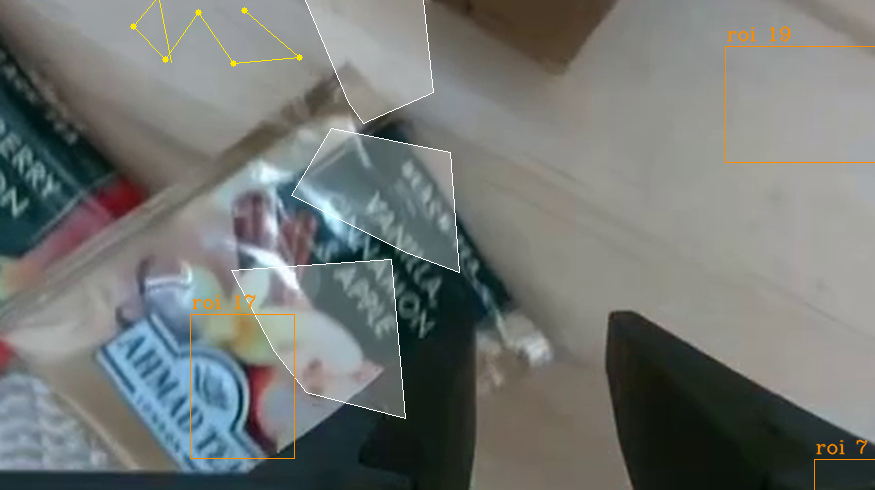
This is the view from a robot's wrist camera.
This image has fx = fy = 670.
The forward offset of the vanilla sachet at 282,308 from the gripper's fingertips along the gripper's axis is 0.5 inches.
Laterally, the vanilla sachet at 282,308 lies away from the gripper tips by 1.8 inches left.
